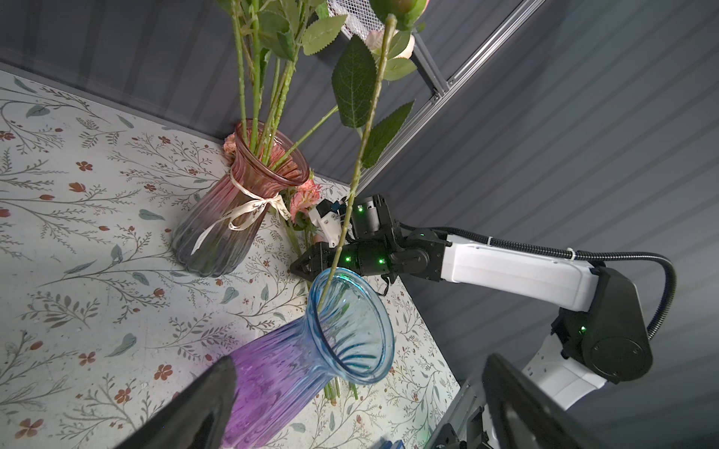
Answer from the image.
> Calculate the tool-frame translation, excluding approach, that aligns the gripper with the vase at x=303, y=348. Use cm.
Left: 4.7cm, down: 9.8cm
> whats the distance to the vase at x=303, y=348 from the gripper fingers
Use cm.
13.9cm
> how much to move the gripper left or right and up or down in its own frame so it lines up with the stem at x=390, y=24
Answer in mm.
Right: 23mm, up: 124mm
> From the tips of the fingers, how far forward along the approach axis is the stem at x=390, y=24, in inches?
5.6in
